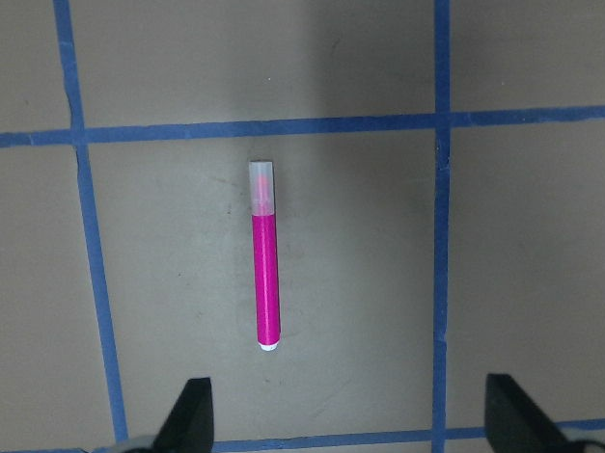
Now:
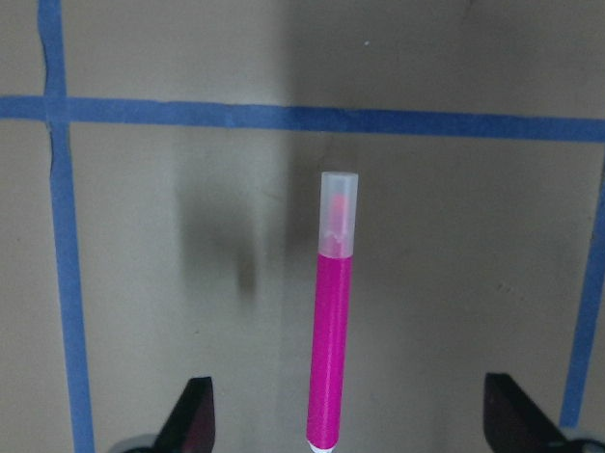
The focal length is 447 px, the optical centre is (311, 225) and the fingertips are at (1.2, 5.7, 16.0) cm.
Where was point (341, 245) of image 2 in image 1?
[264, 207]
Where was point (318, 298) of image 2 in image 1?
[255, 243]
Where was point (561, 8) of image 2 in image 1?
[391, 44]
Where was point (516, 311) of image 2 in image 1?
[392, 246]
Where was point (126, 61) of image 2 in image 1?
[120, 102]
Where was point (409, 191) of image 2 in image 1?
[308, 171]
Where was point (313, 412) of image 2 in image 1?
[259, 319]
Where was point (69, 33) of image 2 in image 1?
[84, 88]
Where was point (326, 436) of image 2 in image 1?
[269, 335]
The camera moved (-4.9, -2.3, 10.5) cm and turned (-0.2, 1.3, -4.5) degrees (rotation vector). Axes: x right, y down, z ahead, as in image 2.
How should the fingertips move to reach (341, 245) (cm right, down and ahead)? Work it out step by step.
Same point in image 1: (264, 207)
Lens distortion: small
Without the rotation = (264, 207) rotated by (0.2, -1.3, 4.5) degrees = (255, 201)
Parallax in x = 255 - 341 = -86 px
Pixels from centre = 255 - 311 = -56 px
Depth = (focal length * move right - pixels from centre * move ahead) / parallax = (447 * (-4.9) - (-56) * 10.5) / (-86) = (-2190.3 - (-588)) / (-86) = -1602.3 / (-86) = 18.6 cm
Right of the camera = (x - centre x) * depth / focal length = (341 - 311) * 18.6 / 447 = 1.2 cm
Down from the camera = (y - centre y) * depth / focal length = (245 - 225) * 18.6 / 447 = 0.8 cm
Offset = (right, down, depth) - fingertips = (1.2, 0.8, 18.6) - (1.2, 5.7, 16.0) = (0.0, -4.9, 2.6) cm
Between the fingers? no
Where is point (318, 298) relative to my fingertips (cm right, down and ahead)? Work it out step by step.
Same point in image 1: (255, 243)
Lens distortion: small
Without the rotation = (255, 243) rotated by (0.2, -1.3, 4.5) degrees = (244, 237)
Parallax in x = 244 - 318 = -74 px
Pixels from centre = 244 - 311 = -67 px
Depth = (focal length * move right - pixels from centre * move ahead) / parallax = (447 * (-4.9) - (-67) * 10.5) / (-74) = (-2190.3 - (-703.5)) / (-74) = -1486.8 / (-74) = 20.1 cm
Right of the camera = (x - centre x) * depth / focal length = (318 - 311) * 20.1 / 447 = 0.3 cm
Down from the camera = (y - centre y) * depth / focal length = (298 - 225) * 20.1 / 447 = 3.3 cm
Offset = (right, down, depth) - fingertips = (0.3, 3.3, 20.1) - (1.2, 5.7, 16.0) = (-0.9, -2.4, 4.1) cm
Between the fingers? no
